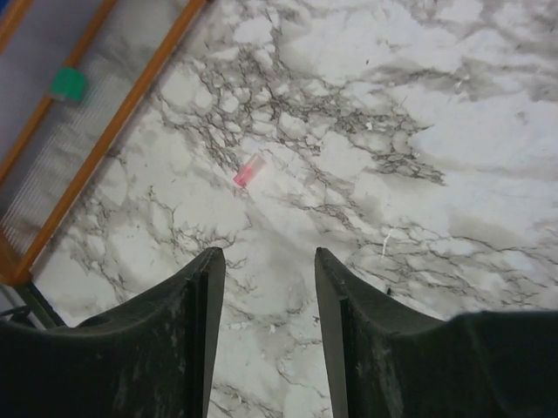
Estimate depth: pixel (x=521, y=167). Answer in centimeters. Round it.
Pixel (x=521, y=167) sits about 28 cm away.
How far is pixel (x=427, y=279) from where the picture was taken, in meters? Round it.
That's 0.29 m.
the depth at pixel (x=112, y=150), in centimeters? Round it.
Roughly 48 cm.
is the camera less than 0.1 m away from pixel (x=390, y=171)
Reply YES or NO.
NO
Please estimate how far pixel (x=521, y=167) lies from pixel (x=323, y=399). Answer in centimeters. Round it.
Straight line: 26 cm.
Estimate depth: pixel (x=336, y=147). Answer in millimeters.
Somewhere near 349 mm.
